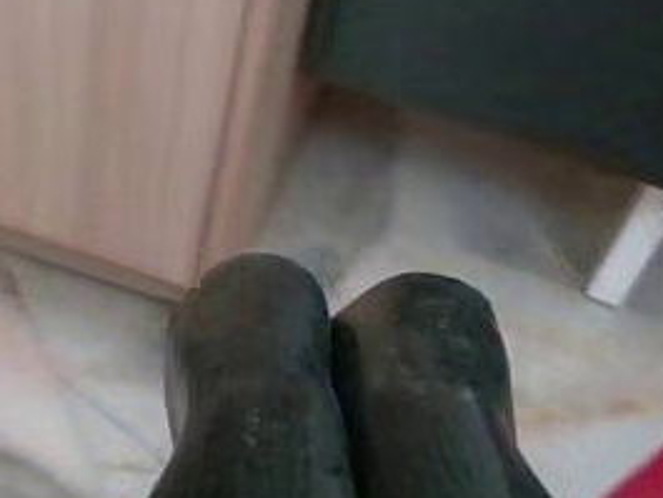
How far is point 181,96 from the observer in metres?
0.681

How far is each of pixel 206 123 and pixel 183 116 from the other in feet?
0.054

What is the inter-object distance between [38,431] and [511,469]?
749 millimetres

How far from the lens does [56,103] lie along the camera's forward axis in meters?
0.707

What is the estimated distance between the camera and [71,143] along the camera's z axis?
72.8 cm

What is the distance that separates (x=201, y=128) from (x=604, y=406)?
1.483 ft

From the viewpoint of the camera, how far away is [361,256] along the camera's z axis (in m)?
0.976

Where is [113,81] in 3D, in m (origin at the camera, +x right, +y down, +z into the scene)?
(-0.150, -0.115, 0.685)

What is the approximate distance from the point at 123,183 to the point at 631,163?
0.401m

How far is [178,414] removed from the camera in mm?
87

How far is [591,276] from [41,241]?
525mm

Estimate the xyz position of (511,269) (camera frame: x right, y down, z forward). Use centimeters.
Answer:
(17.5, 2.0, 101.1)

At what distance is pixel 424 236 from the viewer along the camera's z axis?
1016mm

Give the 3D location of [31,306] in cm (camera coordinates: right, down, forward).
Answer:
(-26.0, 4.9, 84.8)

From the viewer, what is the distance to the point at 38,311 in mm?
846

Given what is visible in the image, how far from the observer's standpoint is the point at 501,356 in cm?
9.2

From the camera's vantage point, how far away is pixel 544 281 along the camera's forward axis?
100.7cm
